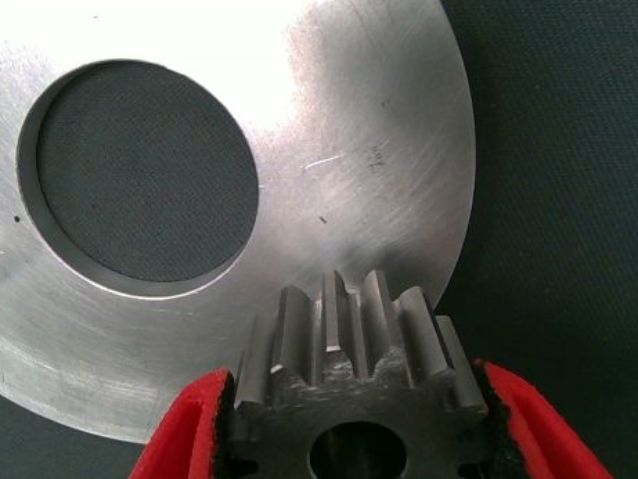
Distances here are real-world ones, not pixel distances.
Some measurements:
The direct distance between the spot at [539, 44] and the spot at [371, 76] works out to three centimetres.
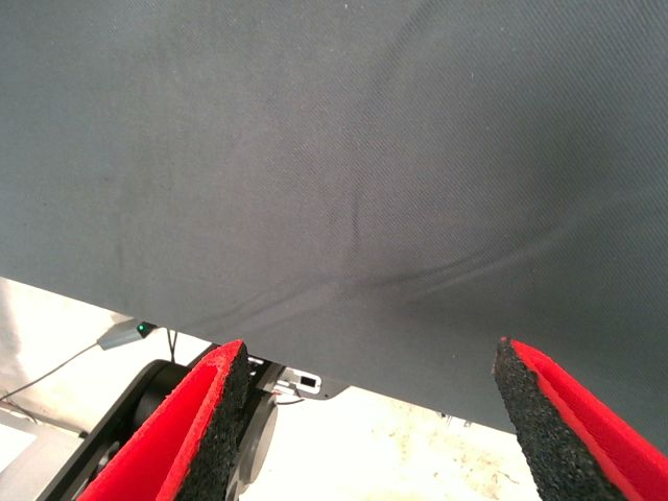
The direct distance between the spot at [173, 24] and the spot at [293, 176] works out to seven centimetres.
